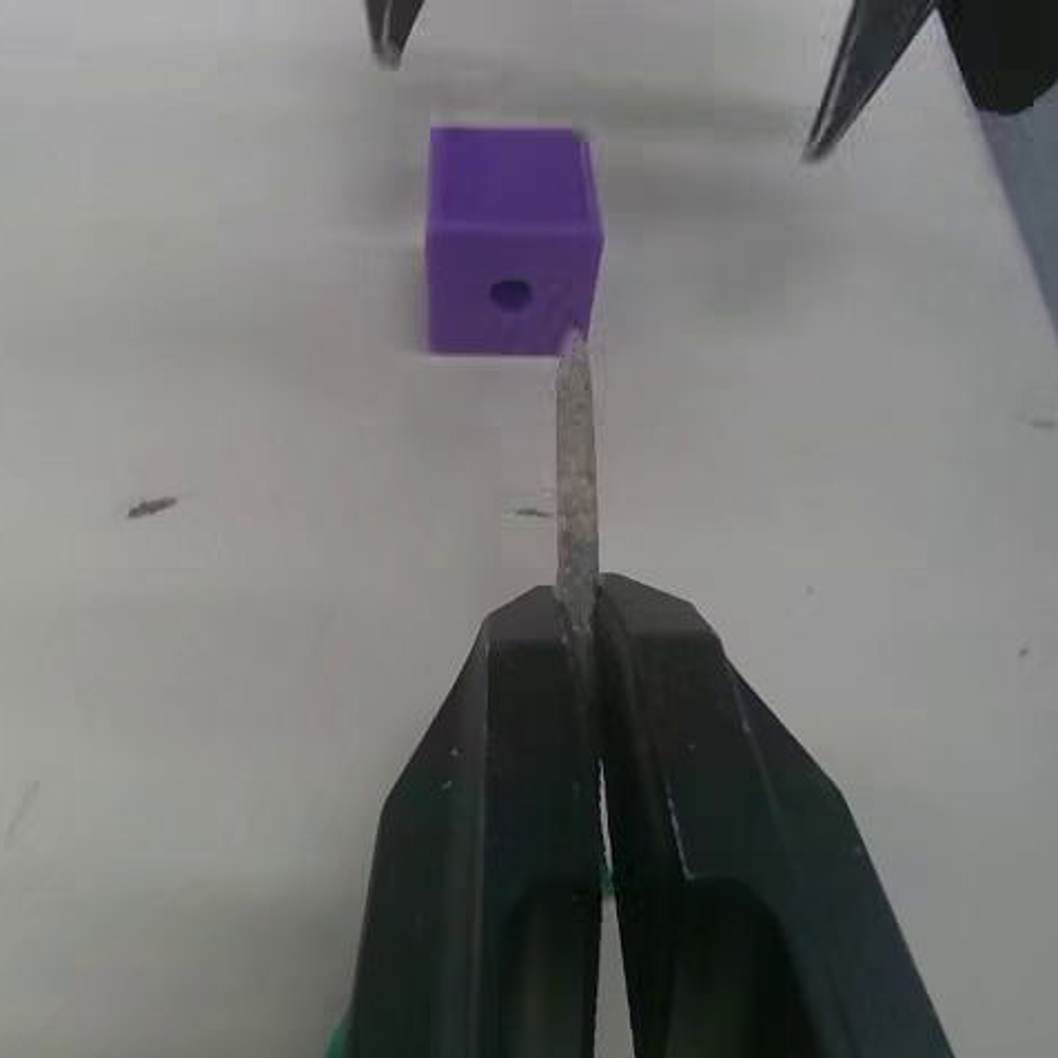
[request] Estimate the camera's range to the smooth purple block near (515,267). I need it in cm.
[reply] 14.4cm.
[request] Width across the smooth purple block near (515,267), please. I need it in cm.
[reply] That'd be about 2.8cm.
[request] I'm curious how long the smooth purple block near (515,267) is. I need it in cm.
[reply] Estimated 3.9cm.
